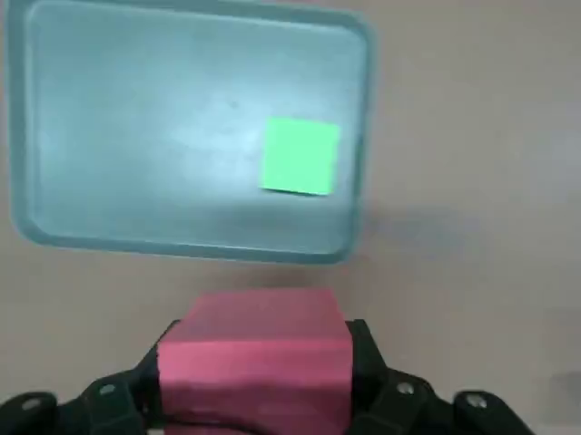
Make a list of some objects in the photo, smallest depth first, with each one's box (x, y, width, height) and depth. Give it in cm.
- green sticky note: [261, 118, 79, 77], 29.8 cm
- teal tray: [5, 0, 367, 264], 35.1 cm

